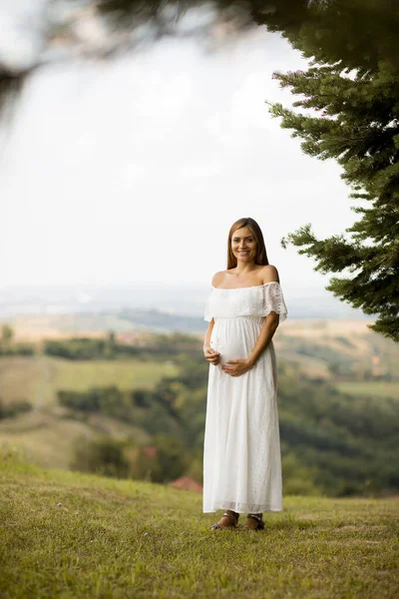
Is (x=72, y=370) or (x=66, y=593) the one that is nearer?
(x=66, y=593)

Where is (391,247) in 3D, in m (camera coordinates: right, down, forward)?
(1.35, -0.37, 4.80)

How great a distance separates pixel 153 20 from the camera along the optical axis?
340 cm

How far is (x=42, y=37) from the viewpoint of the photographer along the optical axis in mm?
3379

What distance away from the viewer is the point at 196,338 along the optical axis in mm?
31703

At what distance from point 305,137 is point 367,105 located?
495 mm

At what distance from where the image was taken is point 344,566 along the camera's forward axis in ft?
11.8

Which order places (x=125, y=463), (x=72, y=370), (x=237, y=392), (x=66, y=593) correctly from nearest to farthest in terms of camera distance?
(x=66, y=593) < (x=237, y=392) < (x=125, y=463) < (x=72, y=370)

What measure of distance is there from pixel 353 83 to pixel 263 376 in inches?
83.2

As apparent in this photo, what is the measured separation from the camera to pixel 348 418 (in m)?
26.1

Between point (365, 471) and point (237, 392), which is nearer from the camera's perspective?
point (237, 392)

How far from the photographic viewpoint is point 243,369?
479 cm

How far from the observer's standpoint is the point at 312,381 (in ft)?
89.8

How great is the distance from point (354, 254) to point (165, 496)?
386 cm

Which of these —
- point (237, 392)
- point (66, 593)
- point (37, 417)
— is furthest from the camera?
point (37, 417)

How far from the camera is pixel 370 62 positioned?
449cm

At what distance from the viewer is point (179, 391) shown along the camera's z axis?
1073 inches

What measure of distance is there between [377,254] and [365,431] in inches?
866

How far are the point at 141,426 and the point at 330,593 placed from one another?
22895mm

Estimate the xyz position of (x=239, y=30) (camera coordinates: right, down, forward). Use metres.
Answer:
(0.20, -1.36, 3.45)

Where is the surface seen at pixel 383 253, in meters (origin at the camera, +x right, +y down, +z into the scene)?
(1.31, -0.33, 4.88)

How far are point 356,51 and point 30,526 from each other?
344cm

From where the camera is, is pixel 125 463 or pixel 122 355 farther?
pixel 122 355
